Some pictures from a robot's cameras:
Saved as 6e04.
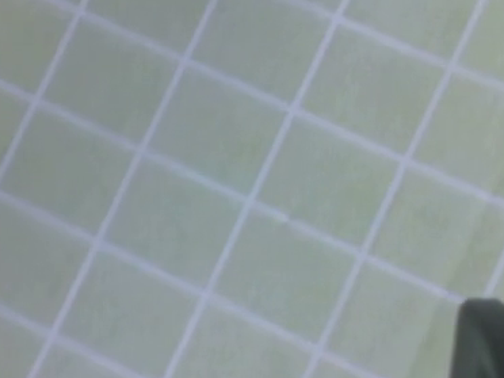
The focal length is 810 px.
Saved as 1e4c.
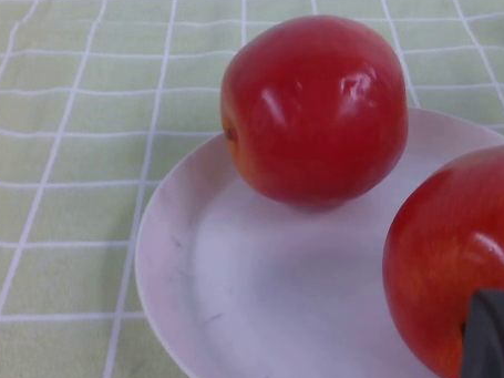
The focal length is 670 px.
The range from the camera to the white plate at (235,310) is 26.4 centimetres.
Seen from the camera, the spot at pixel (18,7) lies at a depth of 47.0 centimetres.
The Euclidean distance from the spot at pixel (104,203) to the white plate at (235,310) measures 9.2 centimetres.
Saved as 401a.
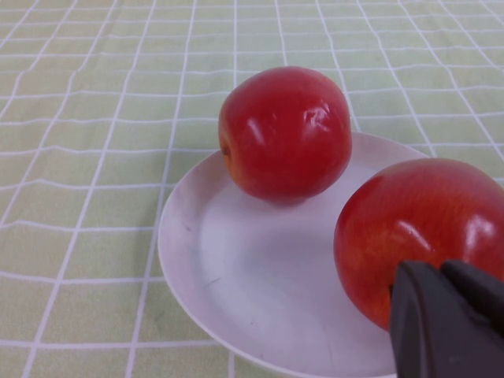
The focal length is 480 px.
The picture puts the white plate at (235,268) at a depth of 26.9 centimetres.
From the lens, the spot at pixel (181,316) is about 24.8 centimetres away.
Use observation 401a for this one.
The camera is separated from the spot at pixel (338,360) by 22.7 centimetres.
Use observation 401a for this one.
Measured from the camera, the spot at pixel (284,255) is 27.5 centimetres away.
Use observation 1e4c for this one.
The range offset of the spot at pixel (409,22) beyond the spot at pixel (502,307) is 33.8 centimetres.
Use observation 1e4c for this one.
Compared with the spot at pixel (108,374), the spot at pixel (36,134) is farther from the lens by 11.2 centimetres.
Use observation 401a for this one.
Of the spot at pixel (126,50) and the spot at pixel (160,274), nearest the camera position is the spot at pixel (160,274).
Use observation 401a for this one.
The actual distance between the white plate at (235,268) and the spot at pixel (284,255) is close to 2.9 centimetres.
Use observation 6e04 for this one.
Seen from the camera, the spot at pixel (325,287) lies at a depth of 32.0 centimetres.
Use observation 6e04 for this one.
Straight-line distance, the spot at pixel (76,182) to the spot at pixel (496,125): 16.6 centimetres.
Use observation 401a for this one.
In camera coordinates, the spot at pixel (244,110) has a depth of 25.2 centimetres.
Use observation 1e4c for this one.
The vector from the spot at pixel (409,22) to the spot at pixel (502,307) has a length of 36.6 centimetres.
